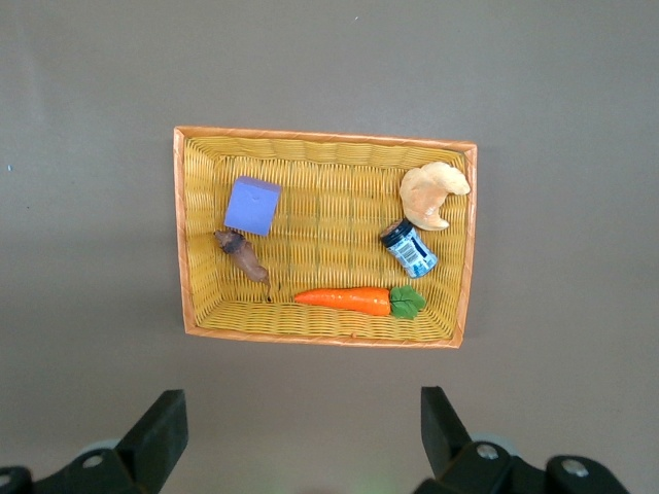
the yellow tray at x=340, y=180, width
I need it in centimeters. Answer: Roughly 28.2 cm
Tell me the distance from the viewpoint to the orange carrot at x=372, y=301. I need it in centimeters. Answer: Roughly 58.4 cm
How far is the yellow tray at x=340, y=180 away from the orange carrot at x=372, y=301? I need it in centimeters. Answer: Roughly 18.2 cm
